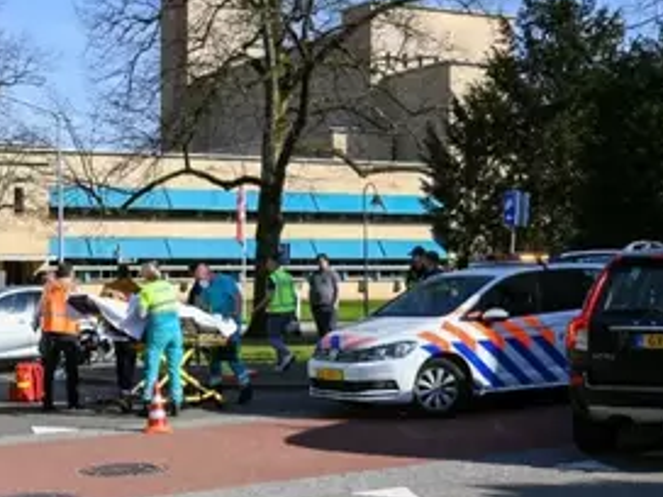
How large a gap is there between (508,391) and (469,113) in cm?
3160

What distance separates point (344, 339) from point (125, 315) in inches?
116

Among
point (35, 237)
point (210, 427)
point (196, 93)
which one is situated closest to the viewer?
point (210, 427)

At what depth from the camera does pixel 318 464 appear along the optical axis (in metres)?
11.3

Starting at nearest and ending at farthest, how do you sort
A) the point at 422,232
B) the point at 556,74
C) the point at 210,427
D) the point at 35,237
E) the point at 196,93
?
1. the point at 210,427
2. the point at 196,93
3. the point at 556,74
4. the point at 35,237
5. the point at 422,232

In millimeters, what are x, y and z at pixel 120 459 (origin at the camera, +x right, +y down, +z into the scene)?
(-1938, 1937, 11686)

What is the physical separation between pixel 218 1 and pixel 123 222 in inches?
1687

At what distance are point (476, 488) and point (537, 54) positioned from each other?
3737 centimetres

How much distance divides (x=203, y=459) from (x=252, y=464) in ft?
1.85

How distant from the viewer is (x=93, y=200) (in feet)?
94.1

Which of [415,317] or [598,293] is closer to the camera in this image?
[598,293]

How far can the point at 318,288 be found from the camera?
22.3 metres

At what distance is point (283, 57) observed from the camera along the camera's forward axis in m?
28.2

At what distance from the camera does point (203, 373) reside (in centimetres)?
1961

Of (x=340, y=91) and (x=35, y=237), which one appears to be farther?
(x=35, y=237)

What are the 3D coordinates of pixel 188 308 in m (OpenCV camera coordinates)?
(-1.82, 0.76, 16.35)

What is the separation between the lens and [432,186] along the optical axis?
46.8 m

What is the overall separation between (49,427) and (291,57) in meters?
16.5

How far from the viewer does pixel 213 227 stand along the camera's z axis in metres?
73.1

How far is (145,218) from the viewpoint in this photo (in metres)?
69.9

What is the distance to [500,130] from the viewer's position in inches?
1783

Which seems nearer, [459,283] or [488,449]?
[488,449]

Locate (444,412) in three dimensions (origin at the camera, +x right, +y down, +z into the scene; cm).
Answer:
(127, 186, 1461)
